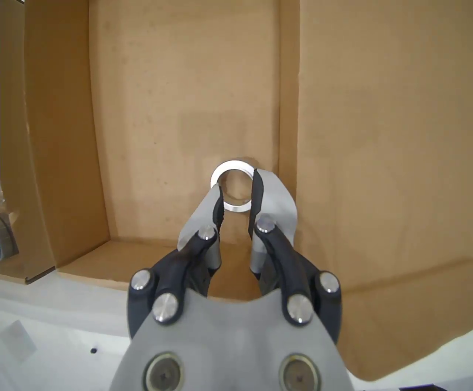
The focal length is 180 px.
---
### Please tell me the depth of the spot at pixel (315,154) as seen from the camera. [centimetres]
10.2 cm

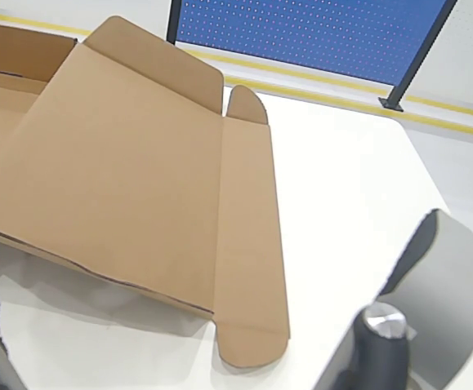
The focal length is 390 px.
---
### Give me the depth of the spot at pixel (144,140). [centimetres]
40.2 cm

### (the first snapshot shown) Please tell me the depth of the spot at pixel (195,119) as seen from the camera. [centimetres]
17.3 cm

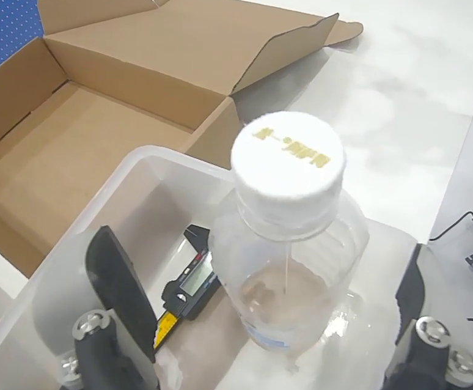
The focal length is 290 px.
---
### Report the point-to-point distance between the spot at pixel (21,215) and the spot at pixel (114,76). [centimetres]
19.3 cm

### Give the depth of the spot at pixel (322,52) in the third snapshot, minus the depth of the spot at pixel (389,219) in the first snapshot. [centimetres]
28.8 cm

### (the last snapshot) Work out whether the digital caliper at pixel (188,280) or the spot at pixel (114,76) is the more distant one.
The spot at pixel (114,76)

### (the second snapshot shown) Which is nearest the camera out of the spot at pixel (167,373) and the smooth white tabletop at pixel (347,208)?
The spot at pixel (167,373)

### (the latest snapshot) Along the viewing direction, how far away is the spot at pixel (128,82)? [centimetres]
36.9 cm

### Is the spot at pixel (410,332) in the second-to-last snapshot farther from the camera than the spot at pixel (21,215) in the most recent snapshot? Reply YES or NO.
NO

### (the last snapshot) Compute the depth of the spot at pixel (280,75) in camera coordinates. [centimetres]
38.8 cm

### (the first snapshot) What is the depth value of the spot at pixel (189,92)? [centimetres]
16.9 cm

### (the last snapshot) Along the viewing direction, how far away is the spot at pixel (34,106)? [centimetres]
44.1 cm

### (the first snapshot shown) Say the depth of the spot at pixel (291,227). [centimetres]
9.1 cm

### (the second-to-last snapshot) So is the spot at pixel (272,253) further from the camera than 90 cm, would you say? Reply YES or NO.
NO

